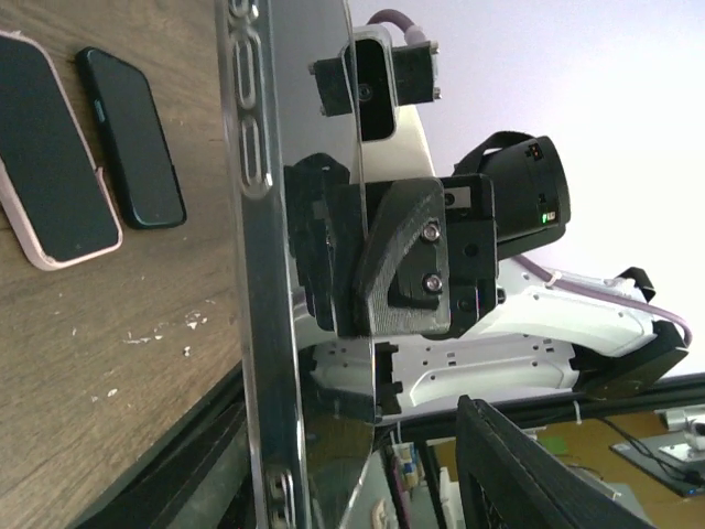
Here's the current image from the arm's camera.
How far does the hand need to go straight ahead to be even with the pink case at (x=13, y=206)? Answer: 6.9 in.
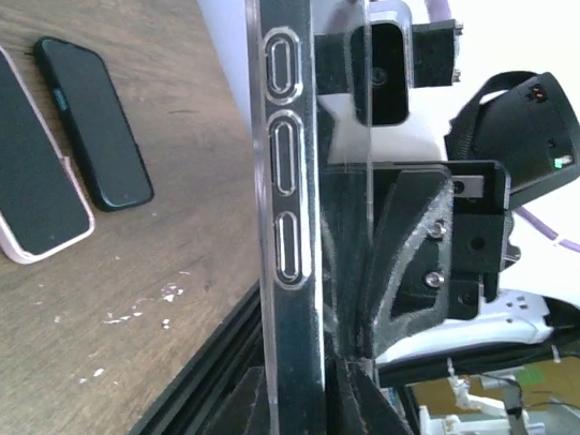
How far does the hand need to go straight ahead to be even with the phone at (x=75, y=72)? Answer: 12.5 in.
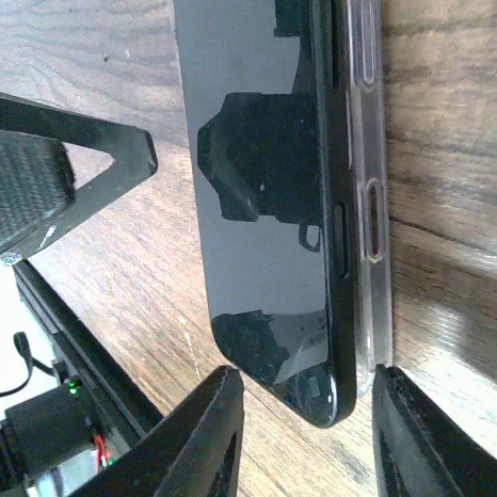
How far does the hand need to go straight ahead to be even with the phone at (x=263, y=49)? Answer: 1.3 in.
